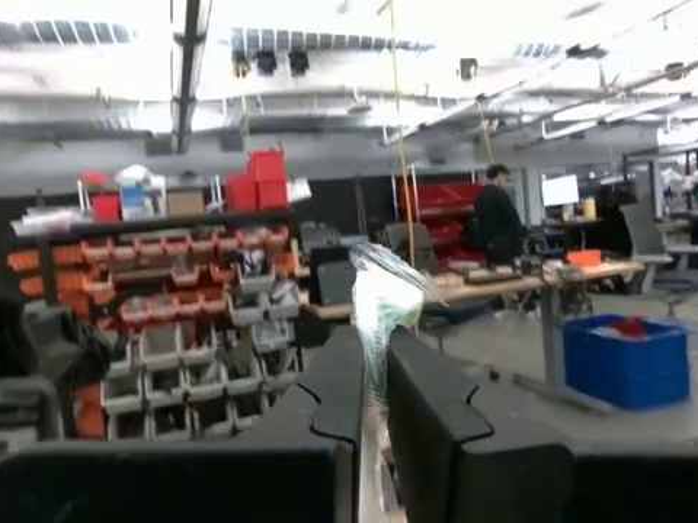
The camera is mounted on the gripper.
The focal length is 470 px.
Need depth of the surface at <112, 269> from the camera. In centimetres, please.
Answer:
Close to 183.3 centimetres.
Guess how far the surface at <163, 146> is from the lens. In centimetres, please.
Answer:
460.9 centimetres.
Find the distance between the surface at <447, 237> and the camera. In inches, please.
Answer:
Roughly 180.5 inches.
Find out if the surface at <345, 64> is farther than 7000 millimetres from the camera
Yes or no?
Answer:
No.
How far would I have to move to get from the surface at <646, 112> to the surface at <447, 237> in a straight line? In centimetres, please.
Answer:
approx 271.8 centimetres
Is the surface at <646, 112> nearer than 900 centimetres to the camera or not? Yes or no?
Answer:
Yes.
